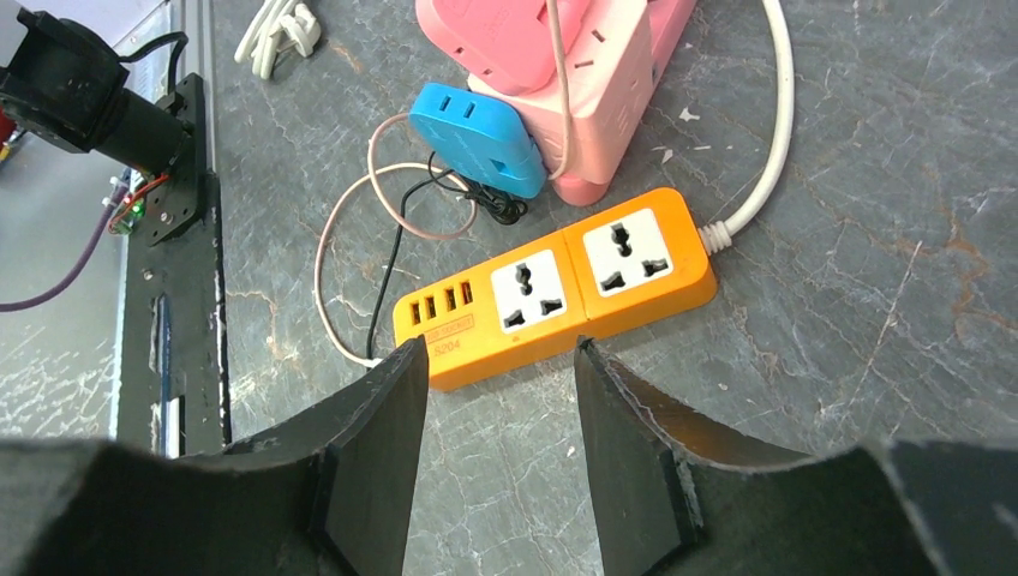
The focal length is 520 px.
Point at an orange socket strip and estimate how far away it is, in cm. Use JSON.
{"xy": [616, 273], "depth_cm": 23.1}
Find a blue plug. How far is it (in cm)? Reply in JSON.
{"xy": [468, 125], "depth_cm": 21.5}
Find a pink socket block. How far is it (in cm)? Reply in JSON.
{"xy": [492, 35], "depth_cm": 18.4}
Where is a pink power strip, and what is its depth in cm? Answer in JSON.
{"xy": [630, 30], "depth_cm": 20.2}
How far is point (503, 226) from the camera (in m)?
0.305
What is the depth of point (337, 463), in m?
0.069
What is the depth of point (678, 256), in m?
0.220
